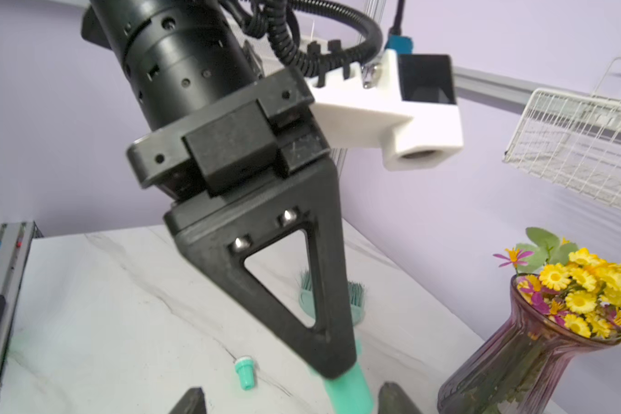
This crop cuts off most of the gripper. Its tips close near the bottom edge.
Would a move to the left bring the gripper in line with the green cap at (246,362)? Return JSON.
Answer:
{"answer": true}
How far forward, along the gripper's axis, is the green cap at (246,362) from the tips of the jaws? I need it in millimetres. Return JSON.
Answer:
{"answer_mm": 236}
